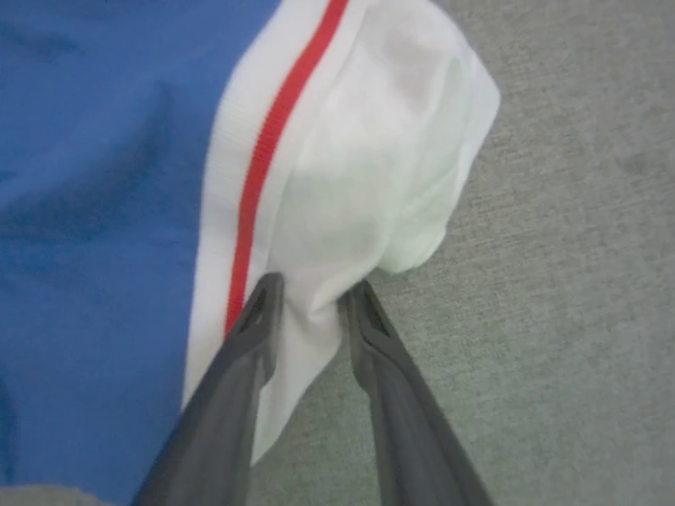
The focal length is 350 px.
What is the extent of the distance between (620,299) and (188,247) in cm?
12.5

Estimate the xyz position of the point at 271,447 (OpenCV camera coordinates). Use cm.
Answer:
(-1.9, 5.7, 10.0)

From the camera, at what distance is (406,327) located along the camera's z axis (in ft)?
0.34

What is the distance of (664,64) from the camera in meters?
0.11

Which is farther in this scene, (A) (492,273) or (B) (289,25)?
(A) (492,273)

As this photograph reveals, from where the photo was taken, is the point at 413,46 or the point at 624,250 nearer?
the point at 413,46

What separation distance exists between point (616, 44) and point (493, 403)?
11.5cm

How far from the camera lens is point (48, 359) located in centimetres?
8.8

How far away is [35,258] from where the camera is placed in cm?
8.9

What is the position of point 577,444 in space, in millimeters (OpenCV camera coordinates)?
(72, 58, 110)

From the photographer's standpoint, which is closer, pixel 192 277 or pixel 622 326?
pixel 192 277

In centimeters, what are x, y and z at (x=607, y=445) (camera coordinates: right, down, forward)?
(8.2, 5.9, 11.1)

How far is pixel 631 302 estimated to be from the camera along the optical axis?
11.0cm

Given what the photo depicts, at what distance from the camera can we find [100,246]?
9.0 cm

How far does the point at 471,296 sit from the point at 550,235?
2.9cm

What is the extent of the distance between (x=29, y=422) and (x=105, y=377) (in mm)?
29

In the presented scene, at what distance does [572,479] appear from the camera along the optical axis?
0.364 ft

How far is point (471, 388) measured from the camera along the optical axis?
0.10 meters

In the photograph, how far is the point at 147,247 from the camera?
0.290 feet

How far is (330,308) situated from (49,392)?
83mm
